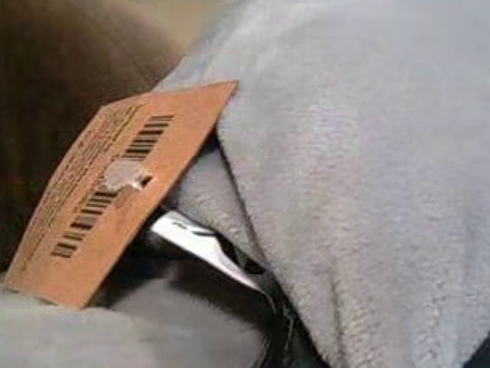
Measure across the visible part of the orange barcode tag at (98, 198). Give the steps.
Physical size ≈ 4.8 cm
Endpoints: (30, 293), (178, 90)
Size in the image = sqrt((178 - 30)^2 + (293 - 90)^2) = 251 px
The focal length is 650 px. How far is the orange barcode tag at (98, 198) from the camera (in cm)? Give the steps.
Distance from the camera = focal length * physical size / size in the image = 650 * 4.8 / 251 = 12.4 cm
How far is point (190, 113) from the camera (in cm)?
12.1
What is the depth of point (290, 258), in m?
0.079
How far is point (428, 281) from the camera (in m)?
0.072
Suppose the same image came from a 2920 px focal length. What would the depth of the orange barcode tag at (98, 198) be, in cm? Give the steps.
Distance from the camera = focal length * physical size / size in the image = 2920 * 4.8 / 251 = 55.8 cm
